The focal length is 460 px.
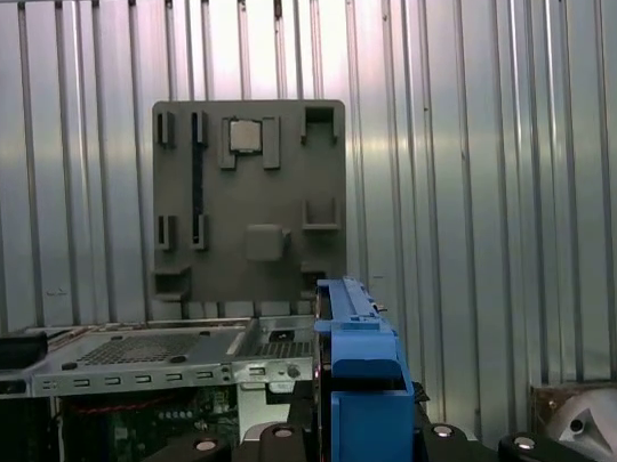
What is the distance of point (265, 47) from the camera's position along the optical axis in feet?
1.638

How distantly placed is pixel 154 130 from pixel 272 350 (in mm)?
255

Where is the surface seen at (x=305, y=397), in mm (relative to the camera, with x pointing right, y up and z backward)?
(-1, -53, -143)

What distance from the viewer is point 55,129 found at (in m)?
0.503

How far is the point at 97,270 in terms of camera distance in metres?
0.505

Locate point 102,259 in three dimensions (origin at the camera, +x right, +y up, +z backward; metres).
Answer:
(-0.226, -0.031, -0.505)

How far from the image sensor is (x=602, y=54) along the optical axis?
1.623 feet

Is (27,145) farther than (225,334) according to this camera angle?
Yes

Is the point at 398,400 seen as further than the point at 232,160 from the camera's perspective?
No

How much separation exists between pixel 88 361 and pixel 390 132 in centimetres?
36.6

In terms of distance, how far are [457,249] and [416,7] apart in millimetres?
274

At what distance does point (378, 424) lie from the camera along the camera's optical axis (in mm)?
116

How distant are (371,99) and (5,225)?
0.427m

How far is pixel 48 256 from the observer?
506 mm

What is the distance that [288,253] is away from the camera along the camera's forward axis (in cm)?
49.4

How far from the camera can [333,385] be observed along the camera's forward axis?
123 mm

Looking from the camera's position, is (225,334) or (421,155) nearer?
(225,334)

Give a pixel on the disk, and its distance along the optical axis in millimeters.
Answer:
(357,342), 125 millimeters
